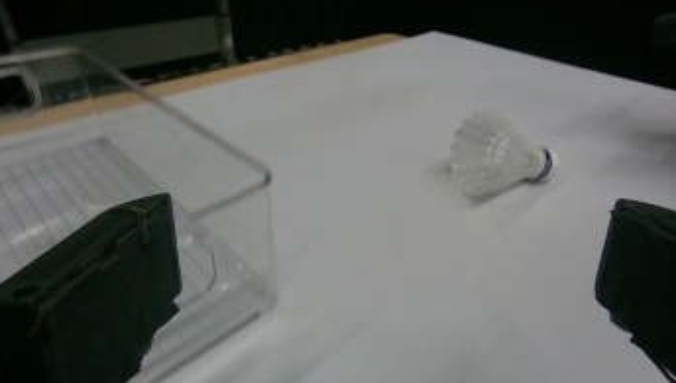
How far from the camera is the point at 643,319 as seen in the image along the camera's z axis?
7.6 cm

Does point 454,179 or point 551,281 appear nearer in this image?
point 551,281

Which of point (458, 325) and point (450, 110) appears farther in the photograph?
point (450, 110)

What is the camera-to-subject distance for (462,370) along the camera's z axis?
0.195 metres

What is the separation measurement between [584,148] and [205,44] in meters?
1.801

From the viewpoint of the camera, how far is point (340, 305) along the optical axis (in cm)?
22.5

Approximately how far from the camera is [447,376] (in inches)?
7.56

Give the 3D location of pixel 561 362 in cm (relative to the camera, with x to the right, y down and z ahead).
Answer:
(10.7, 8.2, 19.9)

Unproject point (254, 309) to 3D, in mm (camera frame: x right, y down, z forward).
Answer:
(-41, 58, 212)

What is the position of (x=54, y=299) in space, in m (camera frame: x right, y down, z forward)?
(-0.038, 0.014, 0.057)

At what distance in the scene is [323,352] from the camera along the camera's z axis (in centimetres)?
20.1

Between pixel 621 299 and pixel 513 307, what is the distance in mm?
157

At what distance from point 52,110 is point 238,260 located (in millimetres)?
286

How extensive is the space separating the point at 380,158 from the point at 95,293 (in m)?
0.306

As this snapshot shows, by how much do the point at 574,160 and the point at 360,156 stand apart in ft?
0.619

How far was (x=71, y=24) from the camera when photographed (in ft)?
5.059

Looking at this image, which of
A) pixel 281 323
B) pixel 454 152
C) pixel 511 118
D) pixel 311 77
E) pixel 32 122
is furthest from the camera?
pixel 311 77

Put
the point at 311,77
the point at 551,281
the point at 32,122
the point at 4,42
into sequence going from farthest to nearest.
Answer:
the point at 4,42 > the point at 311,77 > the point at 32,122 > the point at 551,281

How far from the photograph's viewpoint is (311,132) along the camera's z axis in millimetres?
394

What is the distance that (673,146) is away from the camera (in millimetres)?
397

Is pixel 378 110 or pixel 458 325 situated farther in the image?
pixel 378 110

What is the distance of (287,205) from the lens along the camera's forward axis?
0.982 feet

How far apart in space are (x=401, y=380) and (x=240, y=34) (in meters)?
2.123
